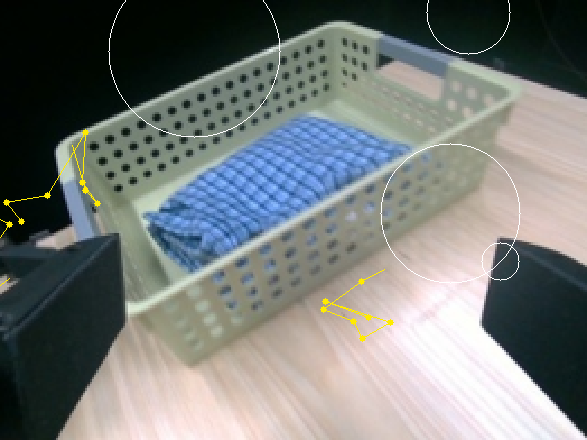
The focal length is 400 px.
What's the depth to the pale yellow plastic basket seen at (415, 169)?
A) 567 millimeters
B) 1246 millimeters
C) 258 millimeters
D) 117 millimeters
C) 258 millimeters
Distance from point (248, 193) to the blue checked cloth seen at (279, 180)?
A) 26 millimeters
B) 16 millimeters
A) 26 millimeters
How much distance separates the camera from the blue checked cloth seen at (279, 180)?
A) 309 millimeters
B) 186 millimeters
A) 309 millimeters
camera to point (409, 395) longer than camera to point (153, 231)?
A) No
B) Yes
A) No
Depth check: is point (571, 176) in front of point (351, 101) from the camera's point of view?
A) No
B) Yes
B) Yes
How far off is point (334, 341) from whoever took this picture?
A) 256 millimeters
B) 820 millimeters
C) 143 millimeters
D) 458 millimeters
A) 256 millimeters
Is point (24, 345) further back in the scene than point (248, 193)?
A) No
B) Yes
A) No
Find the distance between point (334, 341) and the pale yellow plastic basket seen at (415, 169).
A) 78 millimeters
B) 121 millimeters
B) 121 millimeters
